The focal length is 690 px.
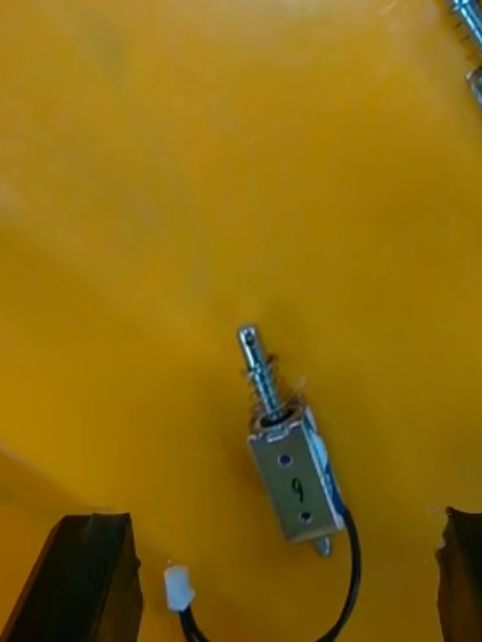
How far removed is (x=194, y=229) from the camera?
16.0 cm

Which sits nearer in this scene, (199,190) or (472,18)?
(472,18)

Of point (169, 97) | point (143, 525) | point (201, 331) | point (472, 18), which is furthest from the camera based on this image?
point (143, 525)

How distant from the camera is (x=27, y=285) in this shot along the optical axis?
0.170m

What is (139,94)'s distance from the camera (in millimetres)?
150

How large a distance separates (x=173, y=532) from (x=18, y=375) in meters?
0.057

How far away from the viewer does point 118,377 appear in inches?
6.94

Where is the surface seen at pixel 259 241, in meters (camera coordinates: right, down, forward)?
(0.004, -0.018, 0.159)

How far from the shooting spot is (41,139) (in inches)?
6.15

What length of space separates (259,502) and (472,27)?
125 mm

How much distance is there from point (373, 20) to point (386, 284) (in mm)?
59

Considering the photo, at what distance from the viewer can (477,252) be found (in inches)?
6.07

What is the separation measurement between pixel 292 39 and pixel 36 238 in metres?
0.075

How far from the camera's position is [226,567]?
7.60 inches

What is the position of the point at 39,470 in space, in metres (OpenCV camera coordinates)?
(-0.051, 0.037, 0.189)

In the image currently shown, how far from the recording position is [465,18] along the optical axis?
0.419ft

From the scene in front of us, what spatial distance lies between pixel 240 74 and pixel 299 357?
6.8 cm

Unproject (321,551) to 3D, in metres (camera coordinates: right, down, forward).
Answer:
(0.021, 0.057, 0.185)

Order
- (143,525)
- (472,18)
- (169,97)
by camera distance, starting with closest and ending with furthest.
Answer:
1. (472,18)
2. (169,97)
3. (143,525)

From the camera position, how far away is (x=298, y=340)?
0.549 ft

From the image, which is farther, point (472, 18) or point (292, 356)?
point (292, 356)

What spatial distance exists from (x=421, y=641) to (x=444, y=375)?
7.7 cm
